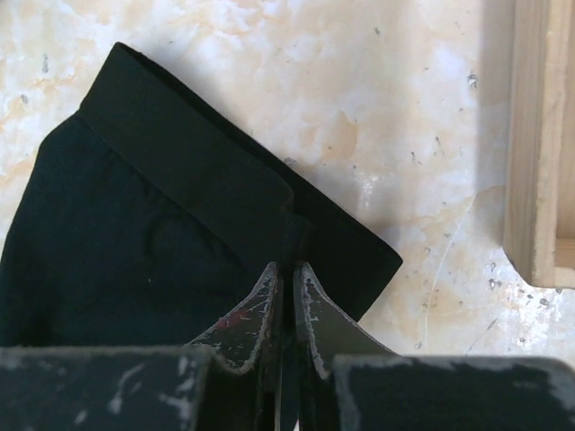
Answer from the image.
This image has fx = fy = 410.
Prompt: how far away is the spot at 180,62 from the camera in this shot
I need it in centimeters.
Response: That's 20.3 cm.

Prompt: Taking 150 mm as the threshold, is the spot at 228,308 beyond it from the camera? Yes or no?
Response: yes

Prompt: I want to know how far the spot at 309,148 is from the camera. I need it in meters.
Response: The spot at 309,148 sits about 0.187 m away.

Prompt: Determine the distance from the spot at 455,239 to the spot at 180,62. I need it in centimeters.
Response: That's roughly 15.4 cm.

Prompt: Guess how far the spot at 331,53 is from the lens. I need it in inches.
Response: Somewhere near 7.0 in.

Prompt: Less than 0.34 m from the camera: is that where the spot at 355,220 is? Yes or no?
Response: yes

